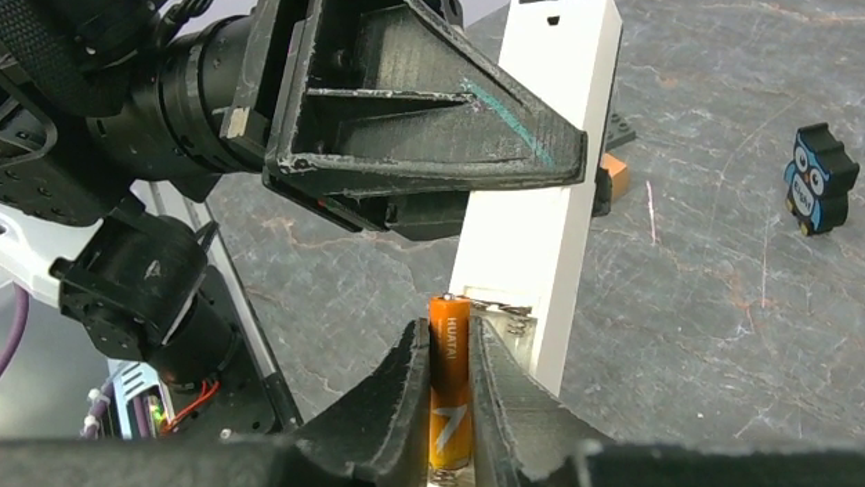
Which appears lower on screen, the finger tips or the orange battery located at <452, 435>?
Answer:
the orange battery located at <452, 435>
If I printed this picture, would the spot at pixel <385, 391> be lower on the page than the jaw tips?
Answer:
yes
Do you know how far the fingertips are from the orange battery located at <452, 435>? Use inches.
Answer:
approximately 1.0 in
